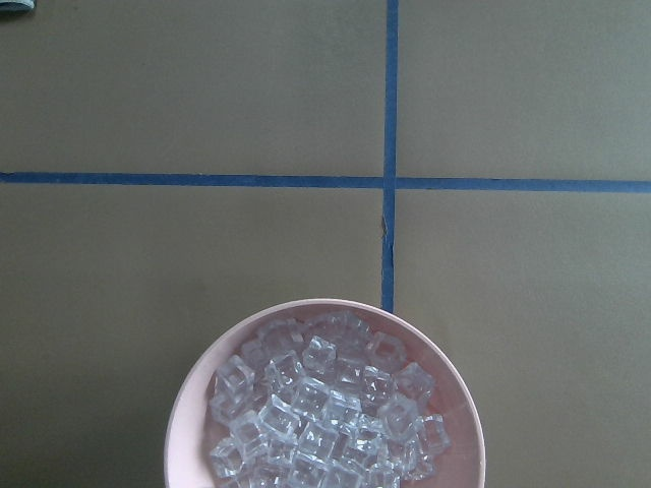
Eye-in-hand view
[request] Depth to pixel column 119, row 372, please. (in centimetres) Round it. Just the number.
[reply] 40
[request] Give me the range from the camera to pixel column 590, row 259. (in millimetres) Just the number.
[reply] 397
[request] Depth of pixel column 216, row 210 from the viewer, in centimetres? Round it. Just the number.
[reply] 41
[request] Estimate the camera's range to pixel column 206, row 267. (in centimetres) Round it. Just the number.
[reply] 40
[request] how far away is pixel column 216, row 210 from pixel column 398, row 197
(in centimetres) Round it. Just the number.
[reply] 16
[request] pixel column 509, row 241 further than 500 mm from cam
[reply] no
